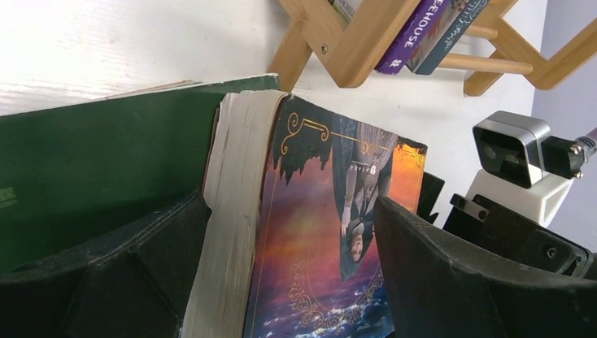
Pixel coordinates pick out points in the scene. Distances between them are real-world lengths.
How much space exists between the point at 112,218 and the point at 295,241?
0.075 m

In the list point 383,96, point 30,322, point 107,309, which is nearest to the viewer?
point 30,322

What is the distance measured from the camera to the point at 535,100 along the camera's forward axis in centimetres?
69.1

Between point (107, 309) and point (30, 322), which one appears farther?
point (107, 309)

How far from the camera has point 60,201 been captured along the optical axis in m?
0.118

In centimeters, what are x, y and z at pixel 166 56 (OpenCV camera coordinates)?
(-10.3, -8.8, 27.3)

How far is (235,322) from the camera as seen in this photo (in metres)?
0.147

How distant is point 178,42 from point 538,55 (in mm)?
429

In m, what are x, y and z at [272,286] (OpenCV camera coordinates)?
(-0.011, 0.051, 0.154)

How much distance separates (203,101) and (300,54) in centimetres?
15.3

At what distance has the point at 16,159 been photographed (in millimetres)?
109

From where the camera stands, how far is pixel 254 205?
140mm

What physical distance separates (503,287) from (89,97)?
0.273 metres

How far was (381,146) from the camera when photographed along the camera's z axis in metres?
0.196

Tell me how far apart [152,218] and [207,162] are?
0.047m

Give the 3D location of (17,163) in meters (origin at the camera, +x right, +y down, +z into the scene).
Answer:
(-0.088, -0.002, 0.109)

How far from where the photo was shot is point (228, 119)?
147 millimetres

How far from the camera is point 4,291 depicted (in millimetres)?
51

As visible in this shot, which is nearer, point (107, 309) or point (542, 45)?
point (107, 309)

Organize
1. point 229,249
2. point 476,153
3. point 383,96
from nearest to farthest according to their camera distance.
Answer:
point 229,249 < point 383,96 < point 476,153

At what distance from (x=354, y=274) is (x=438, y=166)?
363mm

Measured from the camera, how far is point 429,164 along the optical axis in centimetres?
49.8

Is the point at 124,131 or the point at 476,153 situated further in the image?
the point at 476,153
